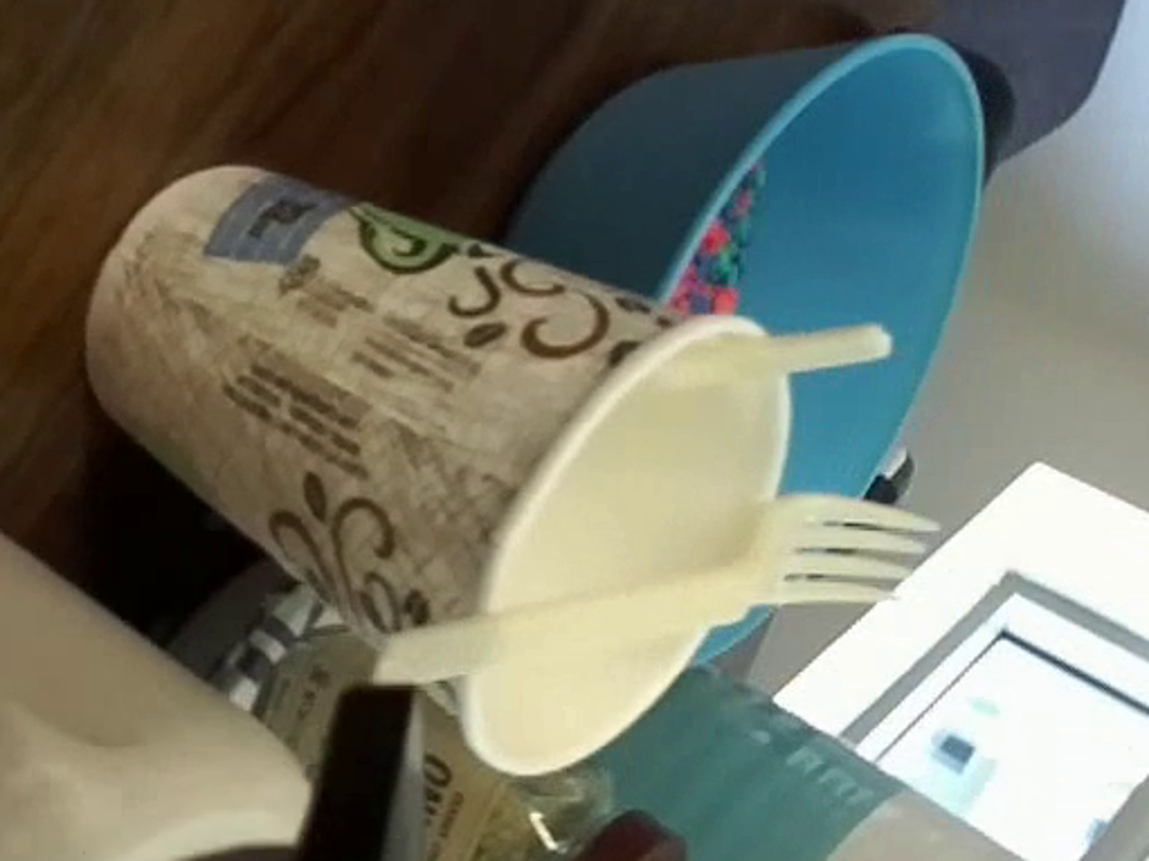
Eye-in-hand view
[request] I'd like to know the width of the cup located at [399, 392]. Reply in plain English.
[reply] The cup located at [399, 392]: about 71 millimeters.
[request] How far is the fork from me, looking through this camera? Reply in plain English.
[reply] Its depth is about 347 millimeters.
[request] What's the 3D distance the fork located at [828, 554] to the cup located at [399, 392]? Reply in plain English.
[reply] Close to 116 millimeters.
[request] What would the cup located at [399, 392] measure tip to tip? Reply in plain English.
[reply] I'd put the cup located at [399, 392] at 133 millimeters.
